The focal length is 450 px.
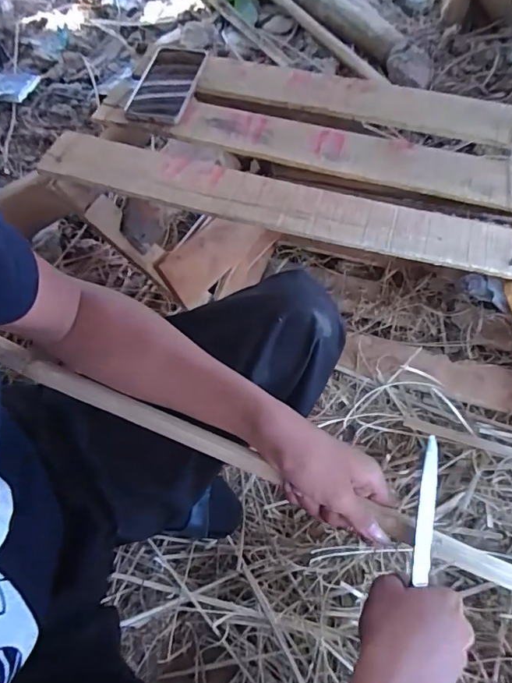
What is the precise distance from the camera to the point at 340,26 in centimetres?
114.8

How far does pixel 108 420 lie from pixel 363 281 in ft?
1.854

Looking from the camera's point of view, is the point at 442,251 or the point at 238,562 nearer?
the point at 442,251

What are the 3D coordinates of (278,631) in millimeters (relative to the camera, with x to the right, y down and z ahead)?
(31, 390, 580)

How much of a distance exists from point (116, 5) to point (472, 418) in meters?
1.378

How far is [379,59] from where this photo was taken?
3.828 ft

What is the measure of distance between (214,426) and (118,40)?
1.219 metres

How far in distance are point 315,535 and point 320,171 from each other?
50.9 cm

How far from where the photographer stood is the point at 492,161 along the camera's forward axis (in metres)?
0.578

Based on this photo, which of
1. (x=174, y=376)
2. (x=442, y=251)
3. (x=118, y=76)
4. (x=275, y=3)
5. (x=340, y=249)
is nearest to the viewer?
(x=174, y=376)

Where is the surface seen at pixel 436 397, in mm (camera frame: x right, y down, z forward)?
(307, 95, 734)

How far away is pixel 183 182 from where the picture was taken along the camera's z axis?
0.571m

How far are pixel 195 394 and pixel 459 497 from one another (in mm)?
488

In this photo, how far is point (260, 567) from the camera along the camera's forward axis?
63.0 cm

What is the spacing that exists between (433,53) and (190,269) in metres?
0.998

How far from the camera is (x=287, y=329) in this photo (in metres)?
0.409

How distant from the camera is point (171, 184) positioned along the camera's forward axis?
22.39 inches

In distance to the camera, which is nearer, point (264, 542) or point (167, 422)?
point (167, 422)

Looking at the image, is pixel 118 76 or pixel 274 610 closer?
pixel 274 610

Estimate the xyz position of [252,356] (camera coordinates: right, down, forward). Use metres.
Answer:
(-0.002, 0.015, 0.409)

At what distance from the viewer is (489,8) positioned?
1284 mm

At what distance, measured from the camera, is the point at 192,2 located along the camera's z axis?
1299 mm

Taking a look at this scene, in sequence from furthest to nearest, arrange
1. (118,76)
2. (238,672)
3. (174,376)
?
(118,76)
(238,672)
(174,376)
